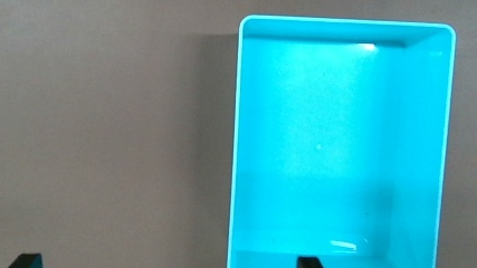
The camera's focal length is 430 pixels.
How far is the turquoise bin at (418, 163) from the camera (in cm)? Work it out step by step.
Actual size: about 25.3 cm
Edges: (233, 153), (444, 164)
Size in the image = sqrt((444 - 233)^2 + (164 - 153)^2) = 211 px
Depth = focal length * actual size / size in the image = 430 * 25.3 / 211 = 51.6 cm
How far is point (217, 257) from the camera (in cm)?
60.2
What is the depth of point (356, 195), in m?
0.590
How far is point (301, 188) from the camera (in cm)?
59.1
